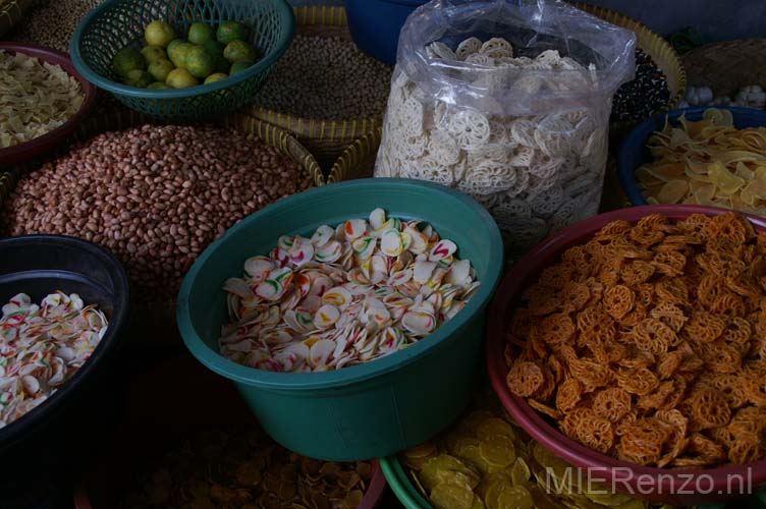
> Determine the length of the dried snack pile seen at (343, 294).
Approximately 0.37 metres.
> Actual length of the pile of green limes seen at (185, 56), please.
Approximately 0.26 metres.
> Which one is less deep in the scene, the blue plastic container seen at (379, 383) or the black bean pile seen at (641, 92)?
The blue plastic container.
> Which is farther out, the woven bamboo basket seen at (309, 127) or the dried snack pile seen at (343, 294)?
The woven bamboo basket.
> Estimate, in the real 3D scene, the distance from the blue plastic container seen at (379, 383) to the pile of green limes seen at (185, 56).
Approximately 0.86 metres.
